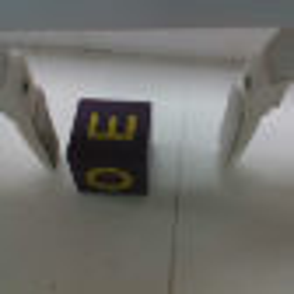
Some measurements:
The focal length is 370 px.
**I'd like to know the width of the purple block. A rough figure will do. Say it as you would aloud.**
Three centimetres.

